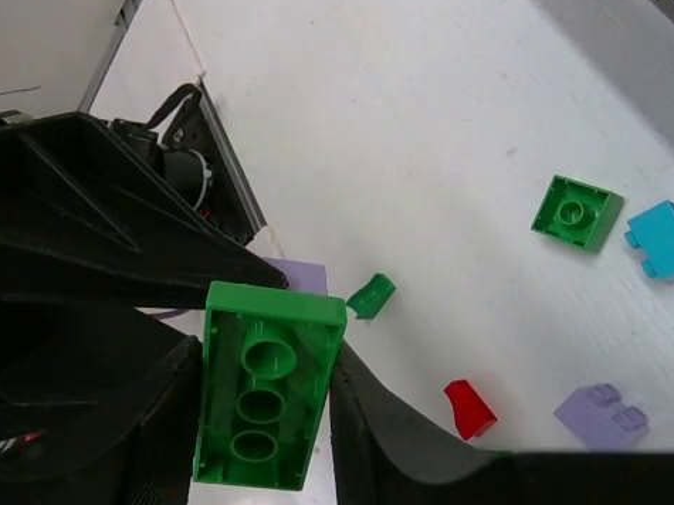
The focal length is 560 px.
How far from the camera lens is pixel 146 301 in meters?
0.133

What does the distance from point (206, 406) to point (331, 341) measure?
3.7 centimetres

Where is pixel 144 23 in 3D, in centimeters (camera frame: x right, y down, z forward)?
(-24.5, -29.0, 70.0)

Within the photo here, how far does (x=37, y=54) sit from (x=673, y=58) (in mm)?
738

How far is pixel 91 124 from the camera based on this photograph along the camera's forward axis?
0.159m

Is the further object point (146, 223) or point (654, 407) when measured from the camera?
point (654, 407)

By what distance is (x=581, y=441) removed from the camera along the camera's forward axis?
12.06 inches

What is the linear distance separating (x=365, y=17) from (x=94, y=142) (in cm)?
33.4

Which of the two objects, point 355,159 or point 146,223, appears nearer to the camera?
point 146,223

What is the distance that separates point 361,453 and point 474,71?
1.113 ft

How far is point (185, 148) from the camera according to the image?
1.952ft

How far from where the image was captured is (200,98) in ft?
1.919

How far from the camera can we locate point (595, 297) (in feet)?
1.018

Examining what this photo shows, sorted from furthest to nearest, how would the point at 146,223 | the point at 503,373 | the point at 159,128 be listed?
the point at 159,128 → the point at 503,373 → the point at 146,223

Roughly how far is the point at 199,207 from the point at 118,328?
39.1 cm

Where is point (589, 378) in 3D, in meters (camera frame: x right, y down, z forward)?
(0.136, 0.068, 0.308)

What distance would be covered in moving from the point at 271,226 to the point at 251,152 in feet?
0.267

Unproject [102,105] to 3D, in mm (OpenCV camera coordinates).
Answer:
(-331, -208, 771)

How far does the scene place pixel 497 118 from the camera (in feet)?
1.179

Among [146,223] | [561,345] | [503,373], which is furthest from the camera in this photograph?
[503,373]

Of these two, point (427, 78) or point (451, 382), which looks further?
point (427, 78)

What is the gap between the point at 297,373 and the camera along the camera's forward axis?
0.136m

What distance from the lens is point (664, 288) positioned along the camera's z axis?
289mm
